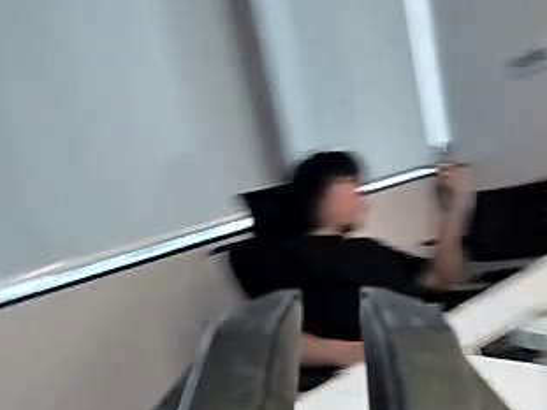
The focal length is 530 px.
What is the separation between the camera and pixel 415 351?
0.225 feet

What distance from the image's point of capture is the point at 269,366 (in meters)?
0.067

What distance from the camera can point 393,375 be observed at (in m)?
0.064

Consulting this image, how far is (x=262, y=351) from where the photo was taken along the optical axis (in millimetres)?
70
